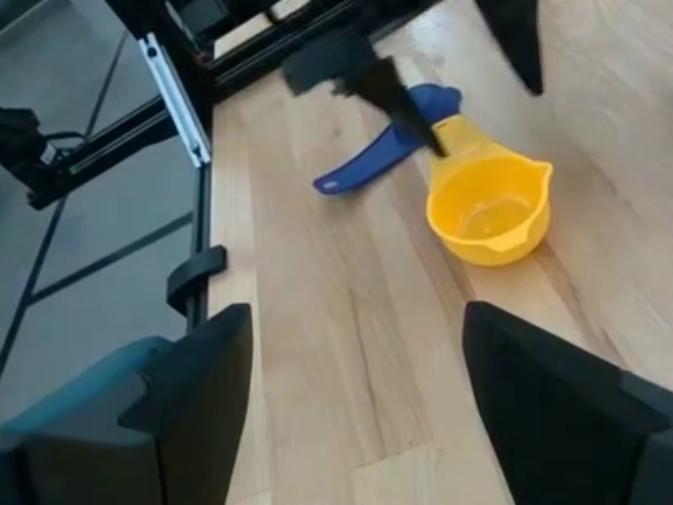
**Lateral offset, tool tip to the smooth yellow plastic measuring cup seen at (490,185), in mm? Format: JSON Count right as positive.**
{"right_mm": 99}

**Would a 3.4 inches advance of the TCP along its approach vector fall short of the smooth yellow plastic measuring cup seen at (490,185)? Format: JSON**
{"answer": true}

